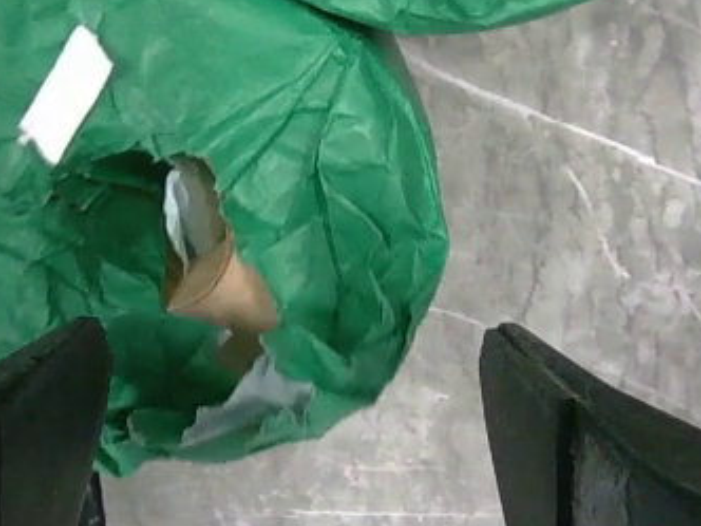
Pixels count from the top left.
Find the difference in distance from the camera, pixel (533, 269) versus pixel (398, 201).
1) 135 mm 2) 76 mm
1) 135 mm
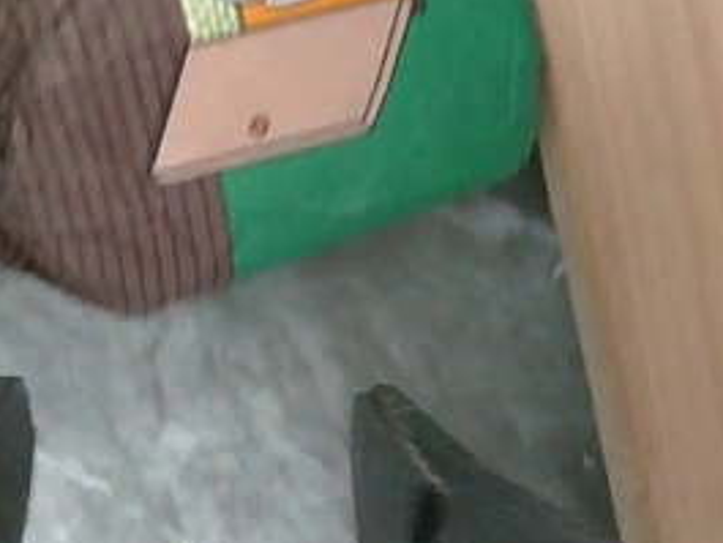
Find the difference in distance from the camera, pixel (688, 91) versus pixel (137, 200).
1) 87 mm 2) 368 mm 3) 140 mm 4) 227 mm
1) 87 mm
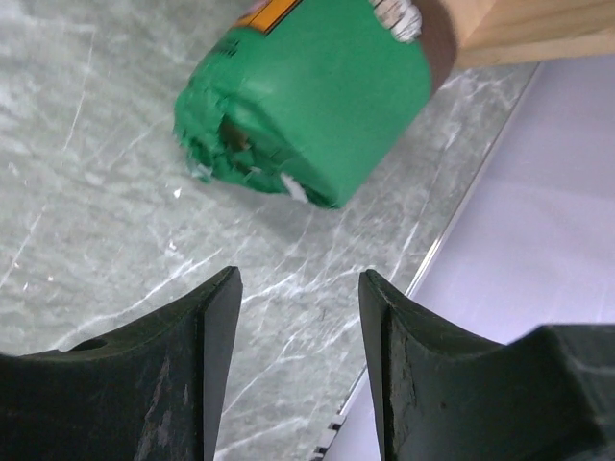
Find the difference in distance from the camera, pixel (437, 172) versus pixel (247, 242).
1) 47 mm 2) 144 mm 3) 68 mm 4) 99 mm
4) 99 mm
